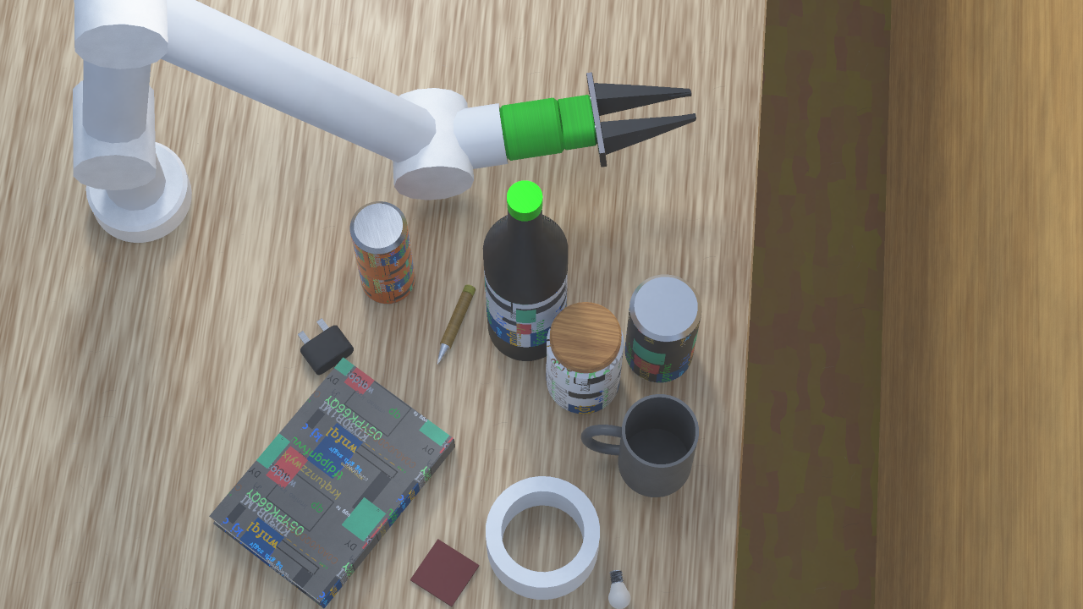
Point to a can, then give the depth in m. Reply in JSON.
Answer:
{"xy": [382, 252], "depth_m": 1.889}

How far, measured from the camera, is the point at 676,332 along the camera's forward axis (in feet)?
6.135

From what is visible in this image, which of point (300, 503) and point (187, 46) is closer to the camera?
point (187, 46)

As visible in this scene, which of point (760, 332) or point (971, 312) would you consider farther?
point (760, 332)

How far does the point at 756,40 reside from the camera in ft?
6.946

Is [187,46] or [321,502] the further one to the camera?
[321,502]

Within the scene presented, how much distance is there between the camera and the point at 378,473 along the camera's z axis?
6.305 feet

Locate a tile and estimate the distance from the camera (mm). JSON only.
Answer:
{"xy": [444, 573], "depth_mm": 1909}

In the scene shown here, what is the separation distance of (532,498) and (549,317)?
0.169m

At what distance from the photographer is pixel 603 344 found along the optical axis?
6.102 feet

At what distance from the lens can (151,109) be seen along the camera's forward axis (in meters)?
1.916

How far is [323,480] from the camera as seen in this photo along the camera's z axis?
191.9 cm

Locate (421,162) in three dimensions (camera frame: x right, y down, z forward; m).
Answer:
(-0.112, -0.132, 1.926)

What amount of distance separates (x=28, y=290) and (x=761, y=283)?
1224 mm

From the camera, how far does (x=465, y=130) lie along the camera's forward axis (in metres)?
1.945

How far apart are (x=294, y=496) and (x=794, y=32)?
56.50 inches

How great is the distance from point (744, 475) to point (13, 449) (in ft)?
3.845

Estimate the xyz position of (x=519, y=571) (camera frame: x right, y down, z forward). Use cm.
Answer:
(-2.0, 24.1, 186.5)

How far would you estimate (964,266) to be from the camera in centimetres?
227.8
